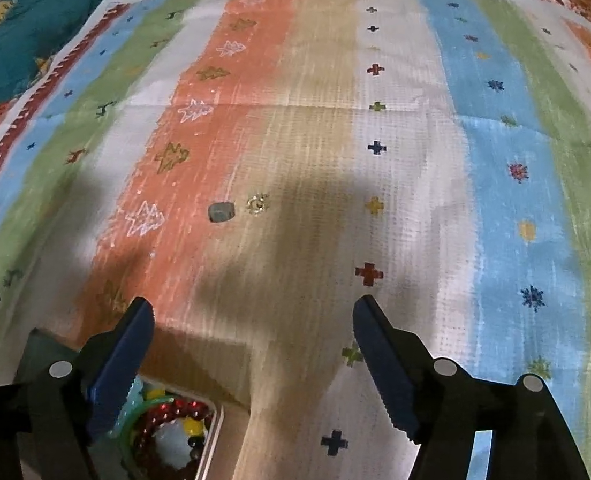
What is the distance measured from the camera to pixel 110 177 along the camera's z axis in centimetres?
29.5

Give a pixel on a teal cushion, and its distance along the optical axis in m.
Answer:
(14, 41), 0.414 m

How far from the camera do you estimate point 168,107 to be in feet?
1.09

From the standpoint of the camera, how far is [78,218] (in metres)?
0.27

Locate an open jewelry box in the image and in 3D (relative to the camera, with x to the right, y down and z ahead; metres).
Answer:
[206, 459], at (-0.038, 0.104, 0.125)

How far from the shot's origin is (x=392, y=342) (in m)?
0.09

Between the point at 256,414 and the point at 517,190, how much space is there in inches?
10.73

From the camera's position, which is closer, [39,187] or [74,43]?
[39,187]

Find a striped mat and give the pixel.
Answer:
[312,95]

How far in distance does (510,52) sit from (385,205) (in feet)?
1.08

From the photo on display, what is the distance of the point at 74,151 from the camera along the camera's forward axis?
32.2cm

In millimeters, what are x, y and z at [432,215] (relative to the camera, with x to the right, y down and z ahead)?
(107, -18, 240)

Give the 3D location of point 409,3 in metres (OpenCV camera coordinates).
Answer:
(0.191, -0.361, 0.394)

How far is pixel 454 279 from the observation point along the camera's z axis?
21.4 centimetres

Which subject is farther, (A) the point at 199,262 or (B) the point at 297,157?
(B) the point at 297,157

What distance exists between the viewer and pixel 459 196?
0.24 metres

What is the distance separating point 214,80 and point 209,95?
3.0cm

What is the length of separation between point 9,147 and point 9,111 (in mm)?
143

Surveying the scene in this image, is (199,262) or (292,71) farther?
(292,71)

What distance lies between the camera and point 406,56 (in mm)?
330
